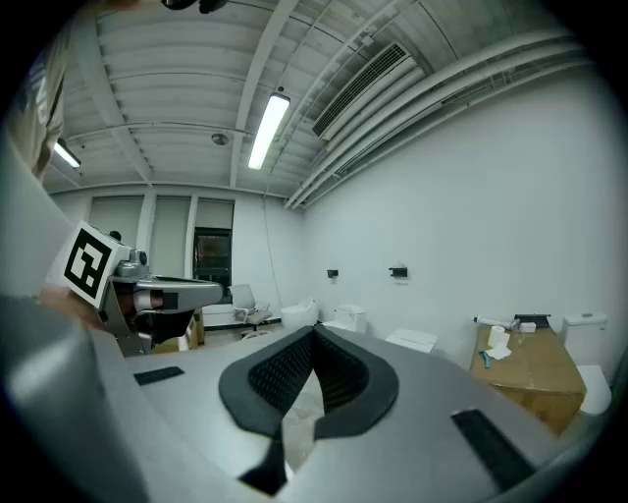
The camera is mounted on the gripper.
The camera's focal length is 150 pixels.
| farther from camera (point (241,159) vs point (412,176)) | Point (241,159). |
| estimated depth of point (368,181) | 1.82 meters. |
| point (370,297) depth (from camera) | 1.78 meters. |
| distance from camera to point (395,166) | 1.47 meters. |
| point (364,161) depth (from camera) | 1.80 meters. |
| depth to point (288,344) | 0.08 meters. |
| distance from point (241,159) to point (395,166) | 2.24 meters. |
